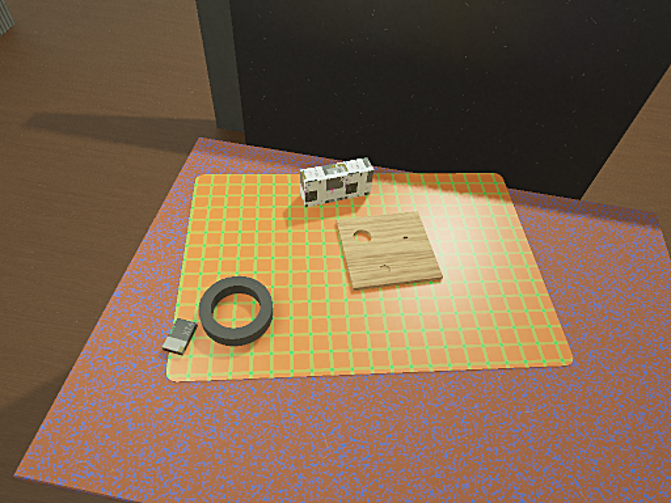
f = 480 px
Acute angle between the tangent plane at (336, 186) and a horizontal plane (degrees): 90
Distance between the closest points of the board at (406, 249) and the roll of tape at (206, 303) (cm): 13.5
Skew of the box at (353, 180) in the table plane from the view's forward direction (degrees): 67
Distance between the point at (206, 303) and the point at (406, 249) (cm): 35.3
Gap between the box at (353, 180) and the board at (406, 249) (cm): 5.1
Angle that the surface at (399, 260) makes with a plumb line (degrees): 90
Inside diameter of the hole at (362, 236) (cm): 3.3
